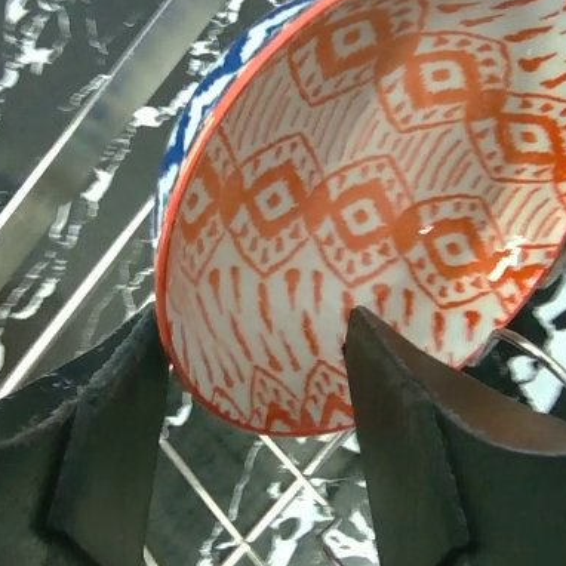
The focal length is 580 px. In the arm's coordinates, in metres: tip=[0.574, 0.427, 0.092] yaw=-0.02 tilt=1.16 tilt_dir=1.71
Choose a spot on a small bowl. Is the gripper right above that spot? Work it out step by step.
Small bowl: pixel (387, 178)
Going straight down, the gripper lands at: (255, 320)
Error right in the picture ≈ 0.034 m
Error up in the picture ≈ 0.042 m
Picture right, in the arm's axes = (cos(yaw), sin(yaw)) = (cos(-0.02), sin(-0.02)) = (1.000, -0.020)
Picture up, in the arm's axes = (-sin(yaw), cos(yaw)) = (0.020, 1.000)
Move = error right × picture right + error up × picture up = 0.034 × (1.000, -0.020) + 0.042 × (0.020, 1.000) = (0.035, 0.041) m
New position = tip + move = (0.574, 0.427) + (0.035, 0.041) = (0.609, 0.468) m
Length of the move = √(0.035² + 0.041²) = 0.054 m
Lined up (within 0.02 m)? 0.054 ≥ 0.02, so no
